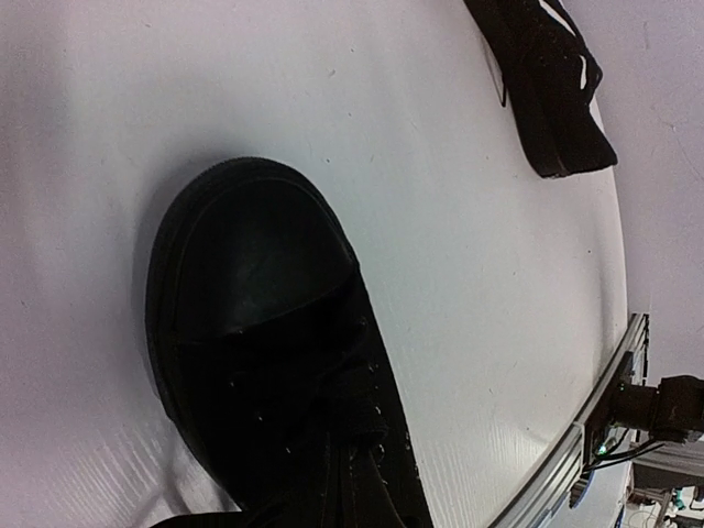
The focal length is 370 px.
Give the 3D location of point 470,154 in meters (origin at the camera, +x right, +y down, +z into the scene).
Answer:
(0.088, -0.071, 0.241)

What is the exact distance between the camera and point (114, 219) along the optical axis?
0.124 meters

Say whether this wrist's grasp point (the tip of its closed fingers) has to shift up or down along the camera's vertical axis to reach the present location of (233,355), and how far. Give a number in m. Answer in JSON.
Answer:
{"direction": "up", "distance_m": 0.021}

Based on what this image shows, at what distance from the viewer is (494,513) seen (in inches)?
10.53

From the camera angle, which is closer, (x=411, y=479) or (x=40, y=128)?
(x=40, y=128)

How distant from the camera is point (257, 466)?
0.117 metres

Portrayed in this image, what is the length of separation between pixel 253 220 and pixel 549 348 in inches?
12.15

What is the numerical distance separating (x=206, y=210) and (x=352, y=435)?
90mm

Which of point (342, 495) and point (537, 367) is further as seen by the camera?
point (537, 367)

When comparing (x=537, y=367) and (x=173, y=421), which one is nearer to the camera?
(x=173, y=421)

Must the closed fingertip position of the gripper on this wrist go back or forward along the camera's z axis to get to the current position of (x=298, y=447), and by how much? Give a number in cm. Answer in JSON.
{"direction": "forward", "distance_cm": 2.5}

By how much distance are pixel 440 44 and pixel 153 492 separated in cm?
31.3

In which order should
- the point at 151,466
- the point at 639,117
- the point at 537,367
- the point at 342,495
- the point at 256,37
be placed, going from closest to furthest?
1. the point at 342,495
2. the point at 151,466
3. the point at 256,37
4. the point at 537,367
5. the point at 639,117

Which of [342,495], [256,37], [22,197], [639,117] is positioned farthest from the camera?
[639,117]

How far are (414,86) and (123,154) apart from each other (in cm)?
17.0

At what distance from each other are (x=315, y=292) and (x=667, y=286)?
0.625m

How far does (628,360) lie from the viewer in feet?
1.428

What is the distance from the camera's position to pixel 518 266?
0.273 m

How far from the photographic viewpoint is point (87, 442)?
11.2 cm

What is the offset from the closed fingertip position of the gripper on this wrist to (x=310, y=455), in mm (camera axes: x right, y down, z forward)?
(-12, 18, 26)

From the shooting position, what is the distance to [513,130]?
278mm

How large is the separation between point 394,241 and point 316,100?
0.276ft

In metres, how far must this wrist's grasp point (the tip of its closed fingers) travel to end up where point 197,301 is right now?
0.061

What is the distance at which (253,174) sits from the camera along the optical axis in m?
0.117

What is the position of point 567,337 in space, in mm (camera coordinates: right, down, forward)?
(231, 82, 333)

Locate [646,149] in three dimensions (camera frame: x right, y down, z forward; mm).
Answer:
(458, -164, 420)

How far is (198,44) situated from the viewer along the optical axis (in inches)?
5.56
